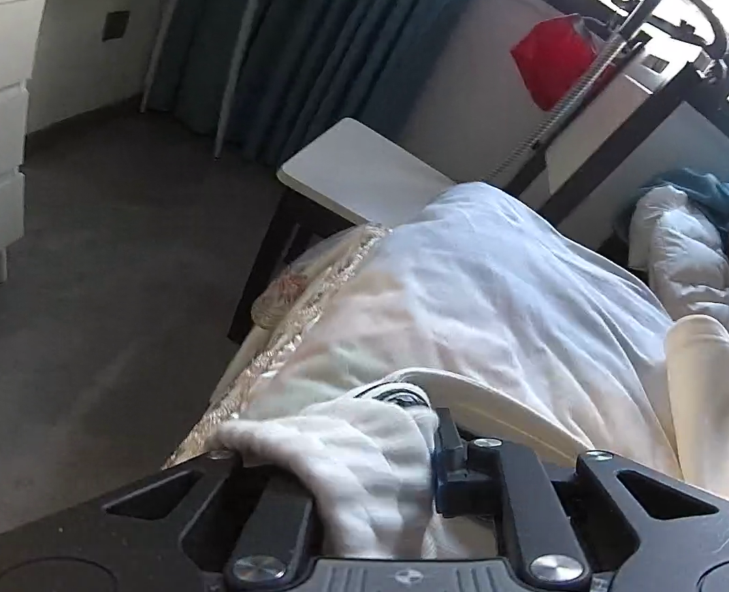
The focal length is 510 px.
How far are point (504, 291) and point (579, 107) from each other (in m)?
0.85

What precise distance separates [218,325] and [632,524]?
1113 mm

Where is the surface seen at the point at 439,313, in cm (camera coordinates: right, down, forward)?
(4.6, 1.1, 30.9)

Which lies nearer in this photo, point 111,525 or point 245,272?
point 111,525

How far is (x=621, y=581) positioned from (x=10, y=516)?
0.91 metres

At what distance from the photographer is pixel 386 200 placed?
89.6 cm

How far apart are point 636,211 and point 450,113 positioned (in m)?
0.64

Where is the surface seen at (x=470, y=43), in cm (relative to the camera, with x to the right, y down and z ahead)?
(29.6, -73.4, 132.9)

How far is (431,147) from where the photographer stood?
1.52 meters

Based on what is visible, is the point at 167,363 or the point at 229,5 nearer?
the point at 167,363

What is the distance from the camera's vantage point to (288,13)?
140.0 cm

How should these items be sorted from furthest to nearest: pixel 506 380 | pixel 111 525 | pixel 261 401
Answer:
pixel 506 380 > pixel 261 401 > pixel 111 525

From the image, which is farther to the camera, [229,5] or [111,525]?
[229,5]

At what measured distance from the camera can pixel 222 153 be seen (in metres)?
1.63

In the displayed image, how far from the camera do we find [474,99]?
4.599ft

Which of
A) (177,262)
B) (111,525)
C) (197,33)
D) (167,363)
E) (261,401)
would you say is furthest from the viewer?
(197,33)

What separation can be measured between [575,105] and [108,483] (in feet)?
3.89

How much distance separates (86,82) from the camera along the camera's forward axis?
132.2cm

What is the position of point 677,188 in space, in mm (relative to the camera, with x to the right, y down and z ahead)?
(792, -277, 1105)

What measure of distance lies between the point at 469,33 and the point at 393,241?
1.22 m

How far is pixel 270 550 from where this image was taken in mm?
66

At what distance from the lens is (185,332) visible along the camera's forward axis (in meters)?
1.06

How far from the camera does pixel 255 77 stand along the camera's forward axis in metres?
1.52
